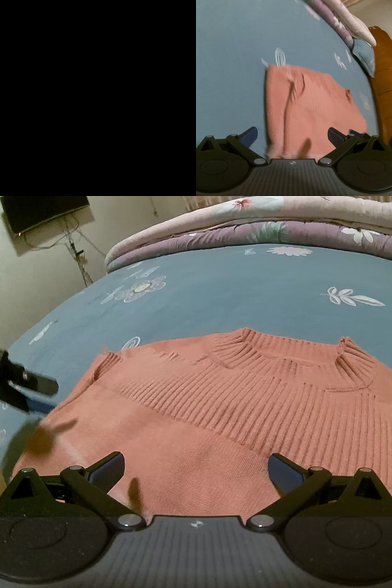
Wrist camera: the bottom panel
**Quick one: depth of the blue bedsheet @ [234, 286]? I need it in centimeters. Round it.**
42

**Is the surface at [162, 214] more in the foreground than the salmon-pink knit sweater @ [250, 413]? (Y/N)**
N

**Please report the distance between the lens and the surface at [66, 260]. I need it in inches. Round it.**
54

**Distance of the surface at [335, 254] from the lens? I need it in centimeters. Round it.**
49

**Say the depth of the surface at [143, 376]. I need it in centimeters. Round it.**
25

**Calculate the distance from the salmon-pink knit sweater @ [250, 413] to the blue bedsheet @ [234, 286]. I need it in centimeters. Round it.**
34

